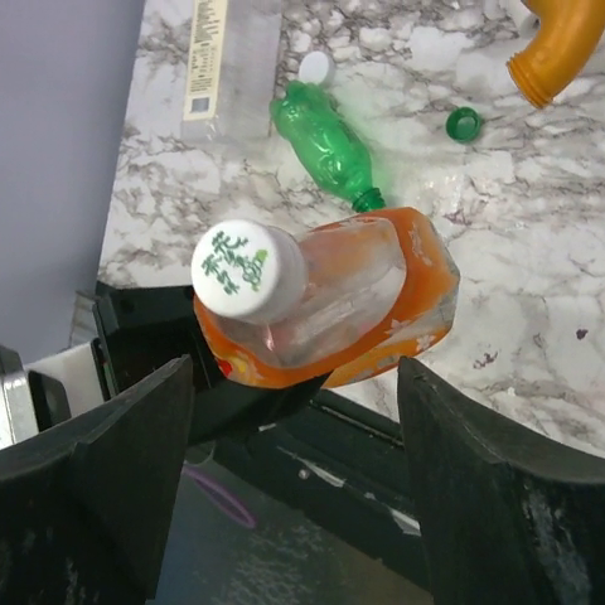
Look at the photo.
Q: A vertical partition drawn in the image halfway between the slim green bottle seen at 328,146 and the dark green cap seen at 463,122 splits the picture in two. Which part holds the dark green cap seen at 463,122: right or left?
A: Right.
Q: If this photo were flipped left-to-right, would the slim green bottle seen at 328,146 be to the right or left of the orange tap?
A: Right.
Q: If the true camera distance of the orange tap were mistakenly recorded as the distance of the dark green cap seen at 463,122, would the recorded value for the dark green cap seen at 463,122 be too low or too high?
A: Too low.
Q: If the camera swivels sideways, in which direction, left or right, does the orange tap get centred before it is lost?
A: Right.
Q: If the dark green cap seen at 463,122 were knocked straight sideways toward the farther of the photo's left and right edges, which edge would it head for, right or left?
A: Left.
